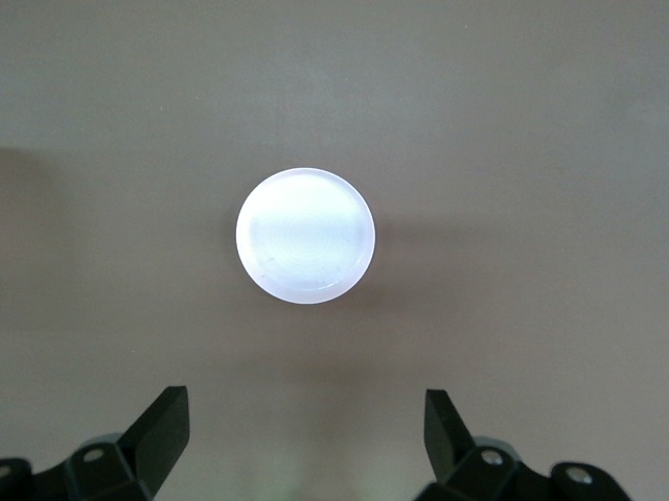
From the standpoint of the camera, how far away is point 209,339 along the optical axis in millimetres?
592

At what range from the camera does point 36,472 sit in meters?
0.641

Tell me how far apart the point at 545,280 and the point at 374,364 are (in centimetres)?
27.3

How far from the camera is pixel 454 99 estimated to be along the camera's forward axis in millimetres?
516

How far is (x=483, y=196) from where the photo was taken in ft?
1.786

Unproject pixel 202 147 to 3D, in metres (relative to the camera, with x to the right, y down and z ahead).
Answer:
(-0.177, -0.137, 0.530)

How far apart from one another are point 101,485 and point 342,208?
467 millimetres

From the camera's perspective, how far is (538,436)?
2.057ft

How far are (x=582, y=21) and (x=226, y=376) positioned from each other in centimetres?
67.5

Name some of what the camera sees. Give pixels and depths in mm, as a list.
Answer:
- pink plate (305, 236): 554 mm

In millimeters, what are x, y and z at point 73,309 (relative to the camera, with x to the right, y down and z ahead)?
(-382, 83, 581)

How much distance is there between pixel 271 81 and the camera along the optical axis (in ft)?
1.676

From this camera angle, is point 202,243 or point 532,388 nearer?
point 202,243

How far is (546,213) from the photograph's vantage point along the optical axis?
0.549 metres

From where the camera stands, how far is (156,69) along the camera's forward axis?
19.97 inches

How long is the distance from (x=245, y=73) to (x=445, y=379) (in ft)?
1.678

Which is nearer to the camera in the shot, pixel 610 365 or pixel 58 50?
pixel 58 50

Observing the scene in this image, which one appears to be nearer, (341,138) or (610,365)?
(341,138)
